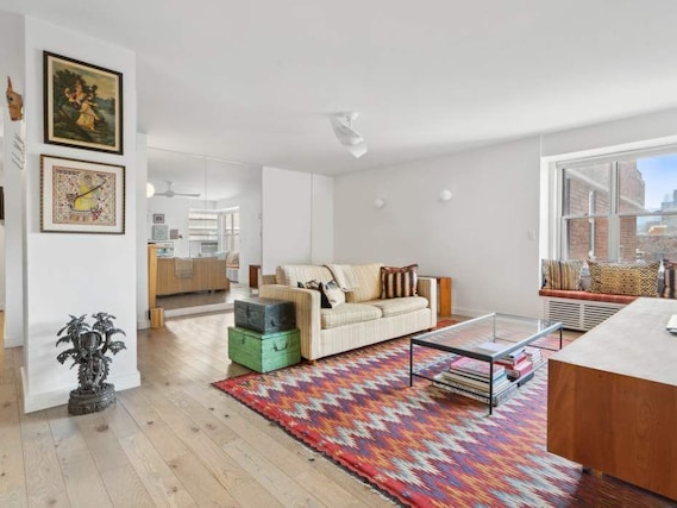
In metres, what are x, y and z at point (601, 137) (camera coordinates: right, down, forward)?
(2.99, -1.33, 4.17)

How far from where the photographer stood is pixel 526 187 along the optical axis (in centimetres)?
473

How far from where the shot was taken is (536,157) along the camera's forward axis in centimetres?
464

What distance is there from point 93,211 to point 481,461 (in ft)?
9.01

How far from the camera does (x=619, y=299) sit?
3.98m

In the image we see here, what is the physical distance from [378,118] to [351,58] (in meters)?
1.32

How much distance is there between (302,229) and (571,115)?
451 centimetres

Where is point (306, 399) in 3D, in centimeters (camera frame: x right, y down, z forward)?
(-22, 97, 244)

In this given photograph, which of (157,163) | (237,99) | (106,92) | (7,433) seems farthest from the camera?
(157,163)

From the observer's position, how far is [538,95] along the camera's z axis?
337 cm

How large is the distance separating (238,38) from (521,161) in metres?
3.85

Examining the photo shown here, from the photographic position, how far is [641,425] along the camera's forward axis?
1.24 metres

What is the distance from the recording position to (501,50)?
8.47ft

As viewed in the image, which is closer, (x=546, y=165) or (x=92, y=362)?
(x=92, y=362)

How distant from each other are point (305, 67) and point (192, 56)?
32.6 inches

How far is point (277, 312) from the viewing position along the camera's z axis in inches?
119

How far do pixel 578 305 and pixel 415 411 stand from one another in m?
3.07

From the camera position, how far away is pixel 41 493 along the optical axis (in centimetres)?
152

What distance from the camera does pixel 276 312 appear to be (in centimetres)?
301

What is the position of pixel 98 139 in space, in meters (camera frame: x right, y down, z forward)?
(-1.62, -0.77, 2.45)

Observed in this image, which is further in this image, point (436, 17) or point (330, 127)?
point (330, 127)

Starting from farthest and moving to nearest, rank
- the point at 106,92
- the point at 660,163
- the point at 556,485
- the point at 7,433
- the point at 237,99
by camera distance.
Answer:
the point at 660,163, the point at 237,99, the point at 106,92, the point at 7,433, the point at 556,485

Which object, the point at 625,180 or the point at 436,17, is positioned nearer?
the point at 436,17
